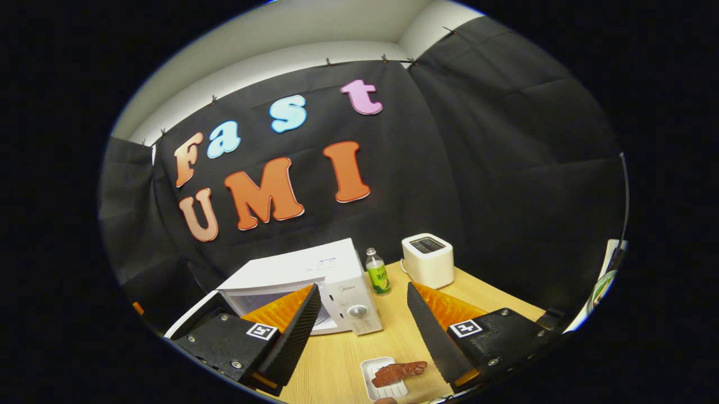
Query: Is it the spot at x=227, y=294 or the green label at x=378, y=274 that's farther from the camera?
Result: The green label at x=378, y=274.
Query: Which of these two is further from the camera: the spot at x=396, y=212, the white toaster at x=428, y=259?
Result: The spot at x=396, y=212.
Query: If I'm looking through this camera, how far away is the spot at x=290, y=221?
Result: Approx. 778 mm.
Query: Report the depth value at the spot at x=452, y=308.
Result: Approx. 89 mm.
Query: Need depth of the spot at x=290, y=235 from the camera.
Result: Approx. 785 mm.
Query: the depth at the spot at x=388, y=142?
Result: Approx. 821 mm.
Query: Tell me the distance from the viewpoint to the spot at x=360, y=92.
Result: Approx. 776 mm.
